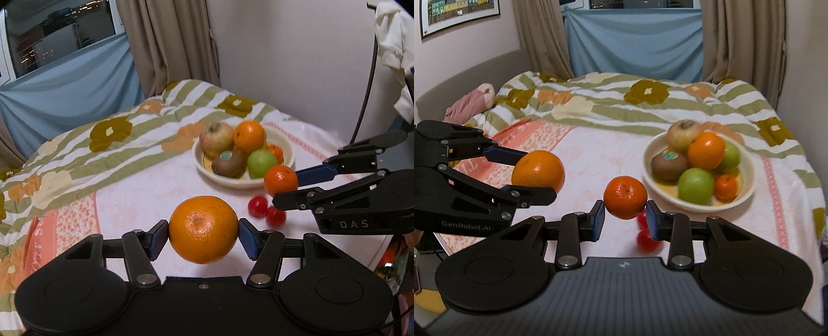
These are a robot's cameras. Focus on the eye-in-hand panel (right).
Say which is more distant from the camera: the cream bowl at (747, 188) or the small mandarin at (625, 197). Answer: The cream bowl
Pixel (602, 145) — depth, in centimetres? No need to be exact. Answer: ~40 cm
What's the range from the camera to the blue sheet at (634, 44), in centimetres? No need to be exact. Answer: ~135 cm
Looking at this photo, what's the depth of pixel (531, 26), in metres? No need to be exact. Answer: ~1.23 m
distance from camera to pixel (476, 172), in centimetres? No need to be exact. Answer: ~34 cm
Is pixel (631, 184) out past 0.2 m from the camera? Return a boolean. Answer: False
